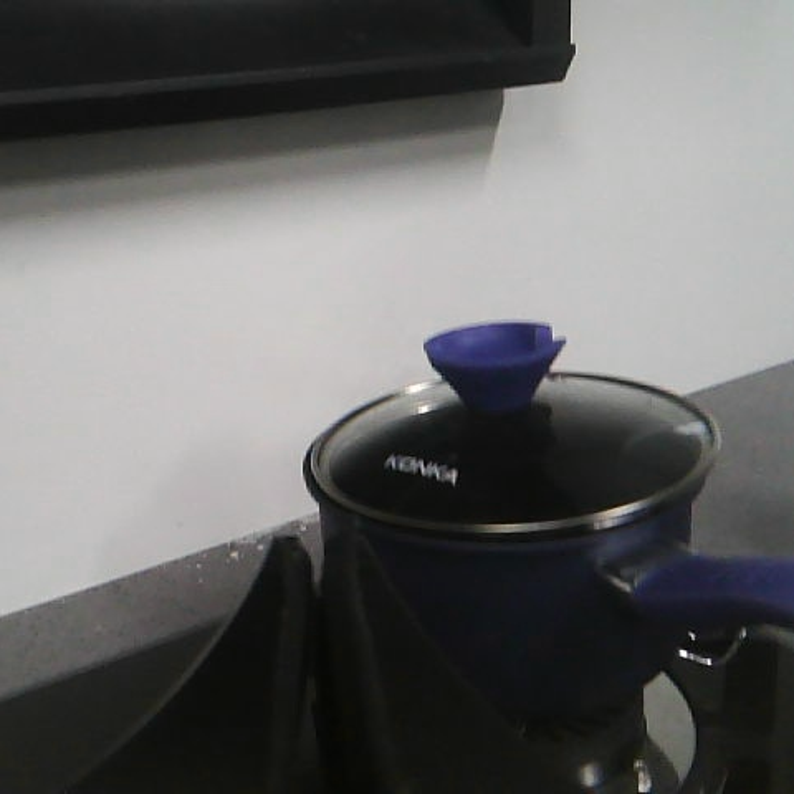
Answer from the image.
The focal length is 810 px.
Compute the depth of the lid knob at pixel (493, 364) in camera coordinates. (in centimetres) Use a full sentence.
The depth of the lid knob at pixel (493, 364) is 32.0 centimetres.
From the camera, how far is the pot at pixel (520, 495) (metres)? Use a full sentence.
Seen from the camera, the pot at pixel (520, 495) lies at a depth of 0.298 metres.
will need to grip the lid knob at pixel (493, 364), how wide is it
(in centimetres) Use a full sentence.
A gripper closing on the lid knob at pixel (493, 364) needs an opening of about 4.5 centimetres.
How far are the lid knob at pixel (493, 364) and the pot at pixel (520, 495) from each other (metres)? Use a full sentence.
Measured in 3D, the distance from the lid knob at pixel (493, 364) to the pot at pixel (520, 495) is 0.053 metres.
